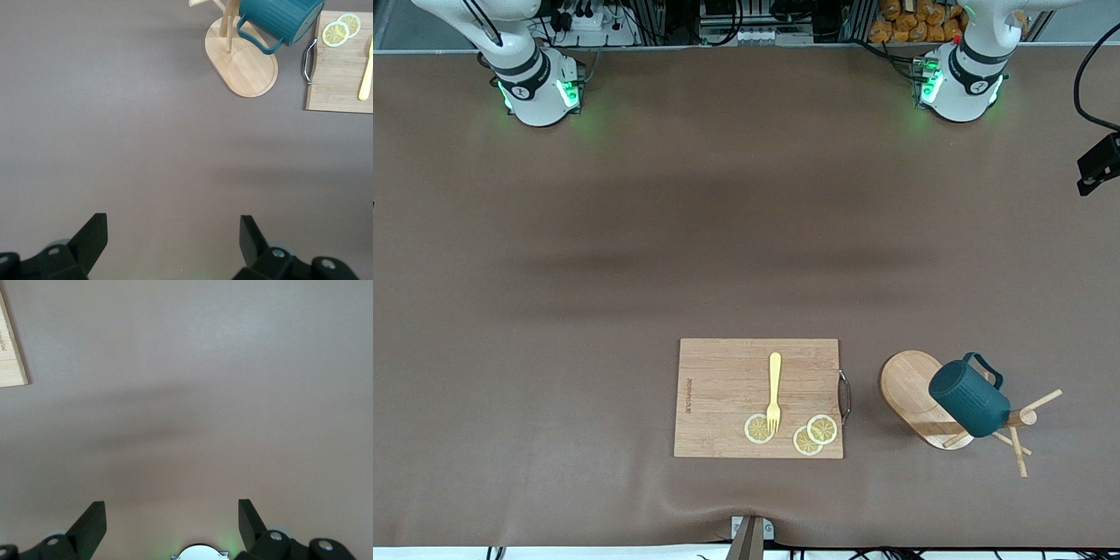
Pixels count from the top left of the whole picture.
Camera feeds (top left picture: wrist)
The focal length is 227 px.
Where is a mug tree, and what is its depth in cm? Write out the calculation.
Pixel: (247, 61)
Opposite edges: (219, 17), (263, 93)
Size in pixels = √((263 − 219)² + (93 − 17)²) = 88 px
Real size ≈ 21.9 cm
Depth = focal length × real size ÷ size in pixels = 227 × 21.9 ÷ 88 = 56.5 cm
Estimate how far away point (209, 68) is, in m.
0.588
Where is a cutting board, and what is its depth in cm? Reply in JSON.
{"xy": [341, 70], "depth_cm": 56.1}
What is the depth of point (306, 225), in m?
0.641
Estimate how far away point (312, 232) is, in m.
0.643
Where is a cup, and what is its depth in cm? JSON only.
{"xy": [279, 20], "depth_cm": 31.5}
